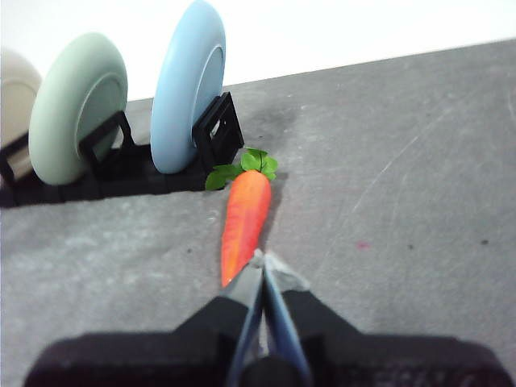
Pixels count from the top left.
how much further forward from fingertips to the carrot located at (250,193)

20.3 centimetres.

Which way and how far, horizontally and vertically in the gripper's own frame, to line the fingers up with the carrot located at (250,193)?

Left: 1.3 centimetres, then down: 5.3 centimetres.

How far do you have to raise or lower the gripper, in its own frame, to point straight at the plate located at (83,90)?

Up: 3.2 centimetres.

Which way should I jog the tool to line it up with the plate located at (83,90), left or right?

Left.

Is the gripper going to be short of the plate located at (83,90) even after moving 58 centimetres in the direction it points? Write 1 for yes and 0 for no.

0

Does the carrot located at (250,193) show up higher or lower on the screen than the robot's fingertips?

Higher.

